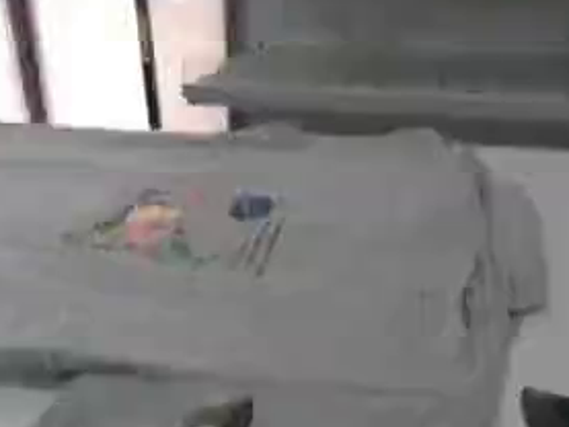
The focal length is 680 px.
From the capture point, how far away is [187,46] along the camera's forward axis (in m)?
1.916

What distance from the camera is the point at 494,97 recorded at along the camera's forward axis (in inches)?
47.08

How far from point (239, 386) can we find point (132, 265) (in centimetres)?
16.0

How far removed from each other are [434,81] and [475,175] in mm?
745

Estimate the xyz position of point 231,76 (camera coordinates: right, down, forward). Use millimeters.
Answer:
(-99, -264, 1381)

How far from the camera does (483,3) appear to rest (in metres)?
1.488

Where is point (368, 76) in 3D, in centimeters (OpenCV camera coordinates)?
(16.9, -26.6, 135.2)

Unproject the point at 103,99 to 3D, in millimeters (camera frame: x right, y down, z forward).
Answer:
(-511, -323, 2076)

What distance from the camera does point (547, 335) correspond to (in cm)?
35.7

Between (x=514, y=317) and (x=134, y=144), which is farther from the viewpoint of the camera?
(x=134, y=144)

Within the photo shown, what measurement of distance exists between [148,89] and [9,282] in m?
0.848

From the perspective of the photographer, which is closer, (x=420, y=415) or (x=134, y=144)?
(x=420, y=415)

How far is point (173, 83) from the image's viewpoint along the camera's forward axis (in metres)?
1.966

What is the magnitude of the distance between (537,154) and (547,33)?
93.9cm

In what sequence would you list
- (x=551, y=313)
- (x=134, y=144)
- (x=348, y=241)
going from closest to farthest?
(x=551, y=313) → (x=348, y=241) → (x=134, y=144)

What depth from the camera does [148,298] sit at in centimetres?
41.6

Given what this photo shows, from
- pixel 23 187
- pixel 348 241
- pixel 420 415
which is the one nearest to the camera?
pixel 420 415

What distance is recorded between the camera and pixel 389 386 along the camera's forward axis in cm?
32.0

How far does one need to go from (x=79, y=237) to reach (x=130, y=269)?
7.4cm

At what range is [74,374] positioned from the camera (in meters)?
0.350

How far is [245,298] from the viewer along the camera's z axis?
41.0 cm

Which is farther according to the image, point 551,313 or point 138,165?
point 138,165

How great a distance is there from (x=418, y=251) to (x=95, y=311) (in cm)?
21.0
